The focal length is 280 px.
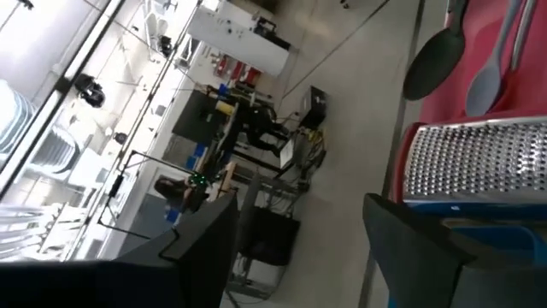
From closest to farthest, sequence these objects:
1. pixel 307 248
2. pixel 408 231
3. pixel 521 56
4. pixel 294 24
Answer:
pixel 408 231, pixel 521 56, pixel 307 248, pixel 294 24

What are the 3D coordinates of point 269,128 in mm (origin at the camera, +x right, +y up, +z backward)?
(-80, 355, -3537)

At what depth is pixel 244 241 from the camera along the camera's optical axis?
2591mm

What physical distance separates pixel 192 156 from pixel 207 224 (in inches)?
160.37

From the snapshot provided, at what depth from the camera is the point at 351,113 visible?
2.708 metres

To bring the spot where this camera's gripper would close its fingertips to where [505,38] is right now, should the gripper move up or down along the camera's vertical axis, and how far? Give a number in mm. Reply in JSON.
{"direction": "up", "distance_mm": 200}

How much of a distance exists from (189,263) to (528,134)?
0.380 metres

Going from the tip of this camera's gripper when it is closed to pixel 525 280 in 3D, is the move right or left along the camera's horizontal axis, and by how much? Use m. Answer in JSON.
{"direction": "right", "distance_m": 0.030}

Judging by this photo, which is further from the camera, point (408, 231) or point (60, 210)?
point (60, 210)

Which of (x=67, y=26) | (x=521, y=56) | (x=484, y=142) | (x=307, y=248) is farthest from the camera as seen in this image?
(x=67, y=26)

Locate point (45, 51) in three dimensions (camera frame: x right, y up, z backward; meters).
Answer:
(-2.276, 1.036, -2.706)

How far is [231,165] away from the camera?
2.867 meters

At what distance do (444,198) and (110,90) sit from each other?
4656mm

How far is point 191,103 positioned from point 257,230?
5.104 ft

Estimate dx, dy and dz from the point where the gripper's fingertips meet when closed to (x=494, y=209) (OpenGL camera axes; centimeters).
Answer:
(23.5, -4.0, -19.7)

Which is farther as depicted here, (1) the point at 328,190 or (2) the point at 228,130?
(2) the point at 228,130

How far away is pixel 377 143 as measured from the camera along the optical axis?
2.155 m

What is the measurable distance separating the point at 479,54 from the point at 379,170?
1.569 meters

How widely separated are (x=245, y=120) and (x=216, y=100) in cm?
41.7

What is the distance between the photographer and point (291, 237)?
2749 millimetres

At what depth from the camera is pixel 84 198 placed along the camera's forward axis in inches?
154.27

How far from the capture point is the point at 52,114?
7.159 feet

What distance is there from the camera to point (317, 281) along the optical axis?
7.081 feet

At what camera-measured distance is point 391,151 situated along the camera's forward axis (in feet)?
6.469

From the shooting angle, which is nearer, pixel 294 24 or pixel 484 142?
pixel 484 142

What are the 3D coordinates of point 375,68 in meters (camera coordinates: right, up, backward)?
(0.949, 0.843, -2.625)

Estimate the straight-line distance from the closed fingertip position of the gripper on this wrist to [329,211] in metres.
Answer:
2.380
